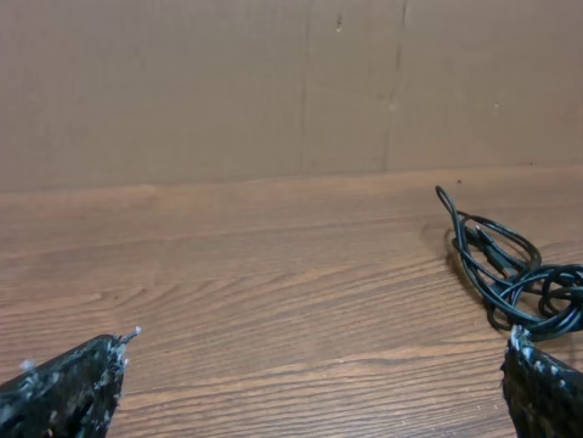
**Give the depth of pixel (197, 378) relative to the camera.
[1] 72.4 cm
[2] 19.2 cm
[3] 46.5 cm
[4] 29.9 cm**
4

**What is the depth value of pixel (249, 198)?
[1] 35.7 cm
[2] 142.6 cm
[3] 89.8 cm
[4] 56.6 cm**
4

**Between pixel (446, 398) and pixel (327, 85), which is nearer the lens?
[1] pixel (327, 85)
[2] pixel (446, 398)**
2

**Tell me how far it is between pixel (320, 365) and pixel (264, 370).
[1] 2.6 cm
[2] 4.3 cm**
2

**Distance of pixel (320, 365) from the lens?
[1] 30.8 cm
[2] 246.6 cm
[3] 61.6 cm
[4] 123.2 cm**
1

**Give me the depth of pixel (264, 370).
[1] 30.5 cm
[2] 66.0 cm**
1

